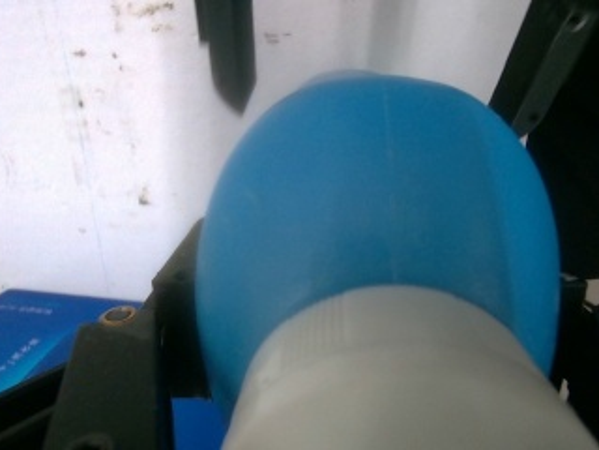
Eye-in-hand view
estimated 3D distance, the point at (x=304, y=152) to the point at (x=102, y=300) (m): 0.30
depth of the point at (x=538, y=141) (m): 0.33
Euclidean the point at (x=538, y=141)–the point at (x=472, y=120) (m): 0.30
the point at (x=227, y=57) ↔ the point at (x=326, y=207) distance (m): 0.07
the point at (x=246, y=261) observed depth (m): 0.08
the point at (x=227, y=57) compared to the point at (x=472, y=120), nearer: point at (x=472, y=120)
